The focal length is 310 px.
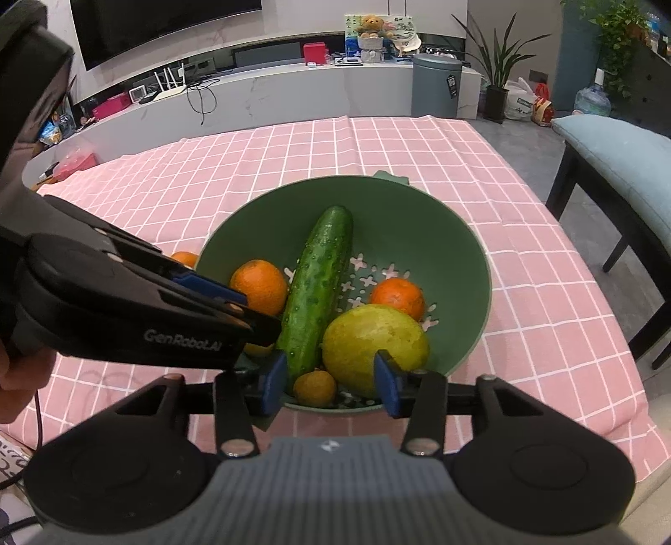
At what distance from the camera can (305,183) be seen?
251mm

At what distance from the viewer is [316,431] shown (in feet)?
0.64

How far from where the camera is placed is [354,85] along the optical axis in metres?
1.33

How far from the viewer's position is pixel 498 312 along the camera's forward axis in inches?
9.71

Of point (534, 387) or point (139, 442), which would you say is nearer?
point (139, 442)

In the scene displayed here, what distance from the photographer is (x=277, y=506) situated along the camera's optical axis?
3.8 centimetres

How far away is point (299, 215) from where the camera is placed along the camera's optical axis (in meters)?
0.26

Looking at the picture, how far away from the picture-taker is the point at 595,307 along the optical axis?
0.780 ft

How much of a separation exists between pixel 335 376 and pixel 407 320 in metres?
0.06

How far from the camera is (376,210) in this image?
257 millimetres

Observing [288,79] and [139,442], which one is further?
[288,79]

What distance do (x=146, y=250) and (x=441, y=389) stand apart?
149 mm

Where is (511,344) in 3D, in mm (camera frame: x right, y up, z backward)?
(148, -50, -226)

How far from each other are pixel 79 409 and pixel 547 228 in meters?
0.53

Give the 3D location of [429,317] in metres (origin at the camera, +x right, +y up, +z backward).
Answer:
(0.073, -0.025, -0.229)

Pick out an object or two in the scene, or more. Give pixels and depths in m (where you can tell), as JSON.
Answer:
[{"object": "low white counter", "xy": [273, 97], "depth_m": 1.365}, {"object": "cucumber", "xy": [319, 289], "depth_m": 0.215}, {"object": "grey bin", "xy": [436, 86], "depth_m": 1.147}, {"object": "yellow-green fruit", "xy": [375, 348]}, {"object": "small brown fruit", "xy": [315, 388], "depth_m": 0.182}, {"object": "green colander bowl", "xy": [440, 227], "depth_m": 0.225}]

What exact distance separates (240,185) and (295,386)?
30.6cm

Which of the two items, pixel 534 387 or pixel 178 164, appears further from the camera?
pixel 178 164
